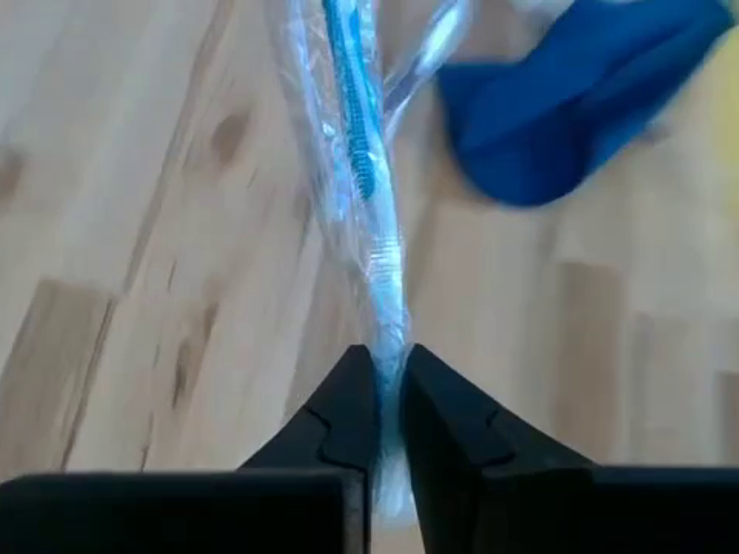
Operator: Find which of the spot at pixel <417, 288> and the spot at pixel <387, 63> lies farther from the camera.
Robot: the spot at pixel <387, 63>
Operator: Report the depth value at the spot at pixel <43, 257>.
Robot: 9.4 in
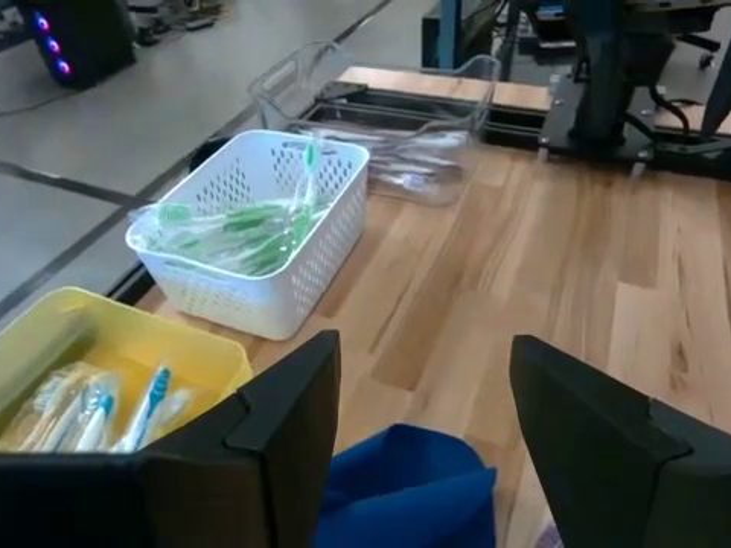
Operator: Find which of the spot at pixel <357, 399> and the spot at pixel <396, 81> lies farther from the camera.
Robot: the spot at pixel <396, 81>
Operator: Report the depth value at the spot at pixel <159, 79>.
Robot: 125.4 in
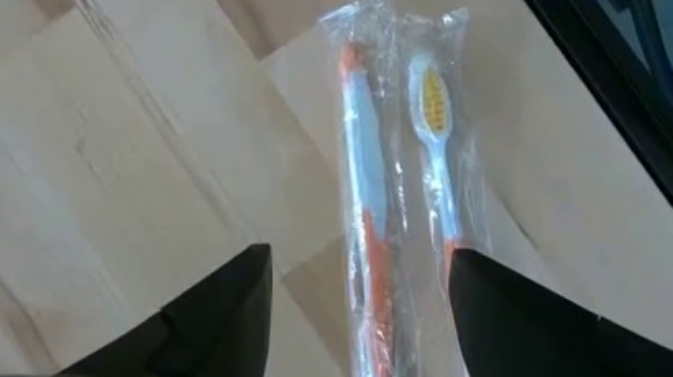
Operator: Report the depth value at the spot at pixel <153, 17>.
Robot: 7.7 in
